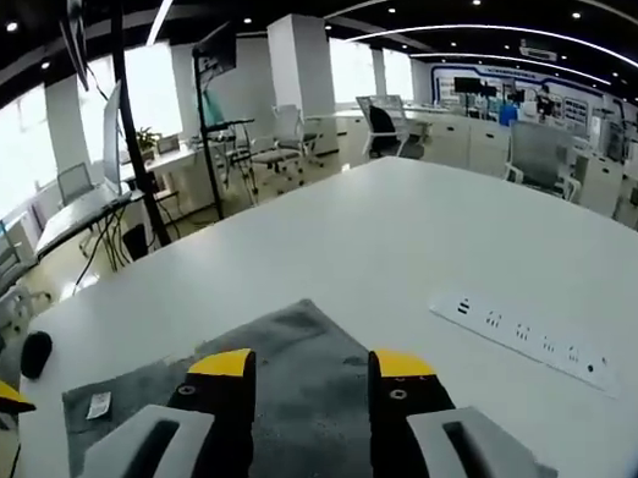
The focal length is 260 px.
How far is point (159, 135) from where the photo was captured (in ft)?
7.977

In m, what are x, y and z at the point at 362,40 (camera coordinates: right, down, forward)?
(1.099, -4.655, 4.721)

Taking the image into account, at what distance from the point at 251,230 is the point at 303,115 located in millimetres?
3850

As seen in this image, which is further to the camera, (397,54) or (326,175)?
(397,54)

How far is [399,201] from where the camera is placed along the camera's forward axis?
55.0 cm

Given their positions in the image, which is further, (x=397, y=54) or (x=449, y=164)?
(x=397, y=54)

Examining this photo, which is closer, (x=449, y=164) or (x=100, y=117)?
(x=449, y=164)

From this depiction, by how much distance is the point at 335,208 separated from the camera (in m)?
0.545

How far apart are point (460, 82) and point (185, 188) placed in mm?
5520

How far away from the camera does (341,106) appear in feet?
15.937

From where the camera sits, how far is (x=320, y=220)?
0.503 metres

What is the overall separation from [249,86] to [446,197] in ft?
15.115

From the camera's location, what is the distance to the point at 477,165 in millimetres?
1974

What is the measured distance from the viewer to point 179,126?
3586 millimetres

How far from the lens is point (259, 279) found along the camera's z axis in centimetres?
36.0

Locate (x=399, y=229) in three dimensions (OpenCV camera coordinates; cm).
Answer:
(14.2, -1.7, 44.4)

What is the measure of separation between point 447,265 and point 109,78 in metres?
4.790

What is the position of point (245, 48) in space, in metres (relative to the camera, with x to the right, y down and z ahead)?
(-1.309, -3.539, 3.680)

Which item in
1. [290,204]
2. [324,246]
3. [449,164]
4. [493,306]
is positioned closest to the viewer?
[493,306]

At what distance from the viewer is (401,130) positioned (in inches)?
88.17

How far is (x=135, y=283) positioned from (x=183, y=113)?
4335mm

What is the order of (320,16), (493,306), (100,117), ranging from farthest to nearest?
(320,16) > (100,117) > (493,306)

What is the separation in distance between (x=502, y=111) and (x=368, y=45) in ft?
13.689
